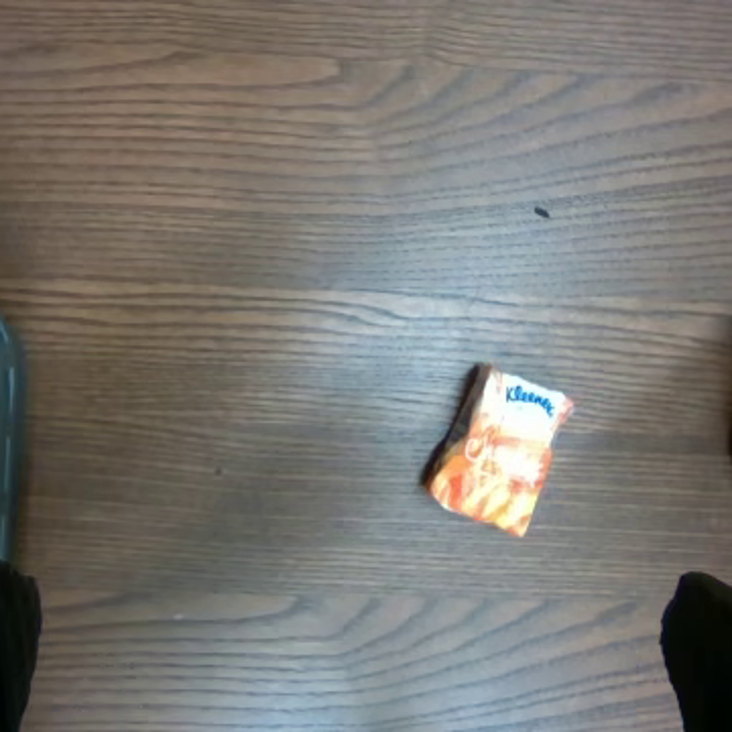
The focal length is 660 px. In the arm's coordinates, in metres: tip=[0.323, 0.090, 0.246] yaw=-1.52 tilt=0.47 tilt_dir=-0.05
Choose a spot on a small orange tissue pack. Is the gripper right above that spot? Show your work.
Small orange tissue pack: at (495, 454)
Where the gripper would land: (319, 436)
Gap right in the image ≈ 0.086 m
Gap up in the image ≈ -0.005 m
Image right, in the arm's axes = (cos(yaw), sin(yaw)) = (cos(-1.52), sin(-1.52)) = (0.051, -0.999)
Image up, in the arm's axes = (-sin(yaw), cos(yaw)) = (0.999, 0.051)
Move = gap right × image right + gap up × image up = 0.086 × (0.051, -0.999) + (-0.005) × (0.999, 0.051) = (-0.001, -0.086) m
Goal = tip + move = (0.323, 0.090) + (-0.001, -0.086) = (0.322, 0.004) m
Distance to move = √((-0.001)² + (-0.086)²) = 0.086 m
Lined up (within 0.02 m)? 0.086 ≥ 0.02, so no
